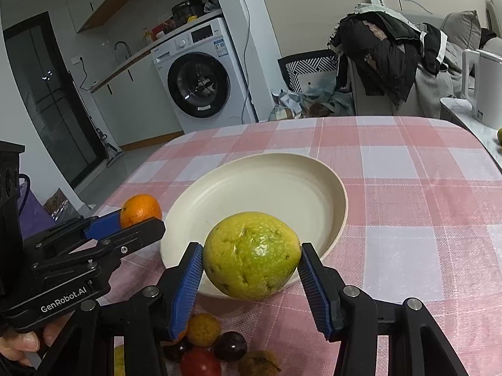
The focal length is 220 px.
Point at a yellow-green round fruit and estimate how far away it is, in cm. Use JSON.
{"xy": [250, 251], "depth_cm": 10.1}
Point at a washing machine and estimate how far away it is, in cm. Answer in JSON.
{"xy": [198, 63], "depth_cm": 131.1}
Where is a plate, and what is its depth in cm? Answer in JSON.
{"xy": [293, 188], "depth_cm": 26.7}
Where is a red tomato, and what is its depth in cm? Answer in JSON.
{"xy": [200, 366], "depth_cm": 11.5}
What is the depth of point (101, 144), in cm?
219.3
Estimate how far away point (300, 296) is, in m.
0.166
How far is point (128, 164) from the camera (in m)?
2.041
